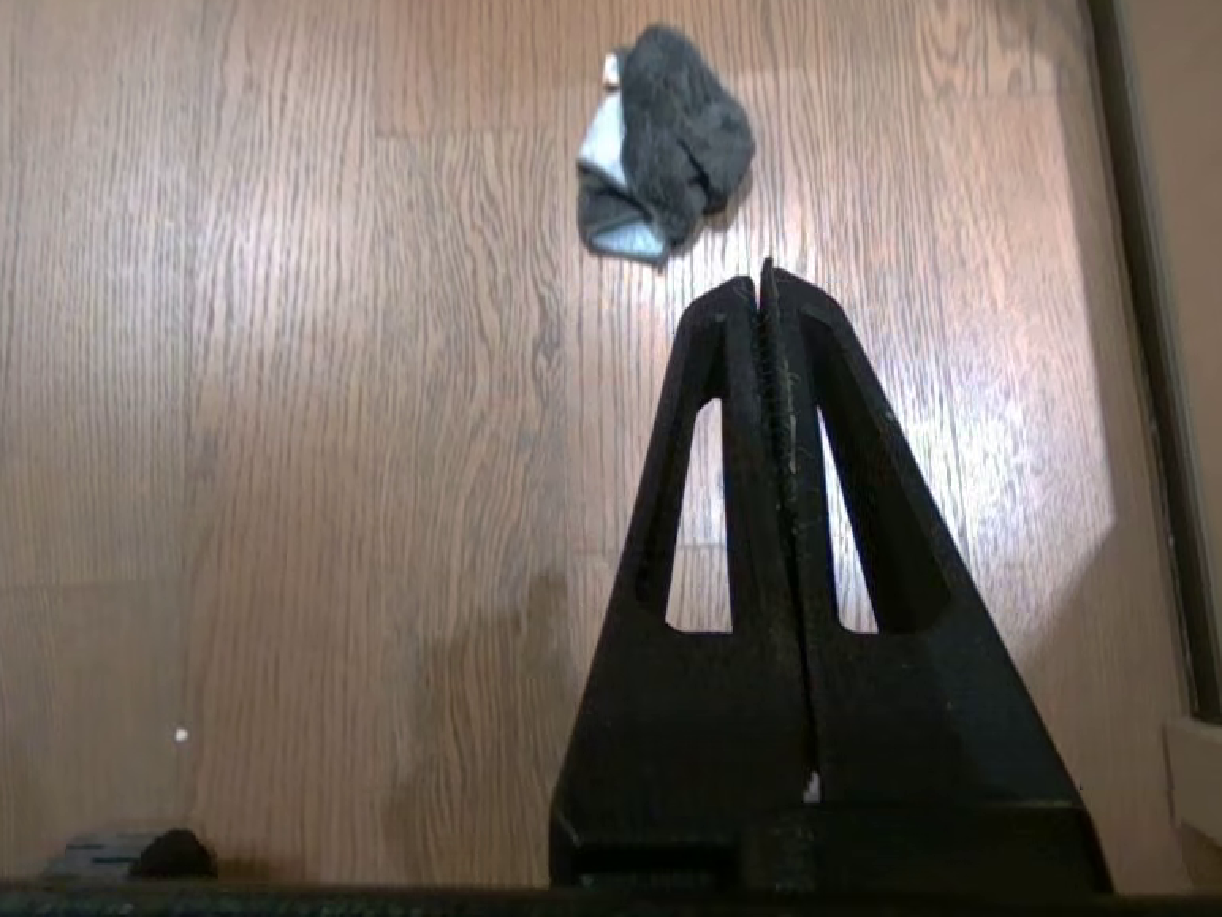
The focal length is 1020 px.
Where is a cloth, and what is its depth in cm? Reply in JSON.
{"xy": [662, 144], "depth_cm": 64.4}
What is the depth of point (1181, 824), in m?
0.613
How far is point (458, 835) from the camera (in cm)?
61.8
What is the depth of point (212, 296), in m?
0.694
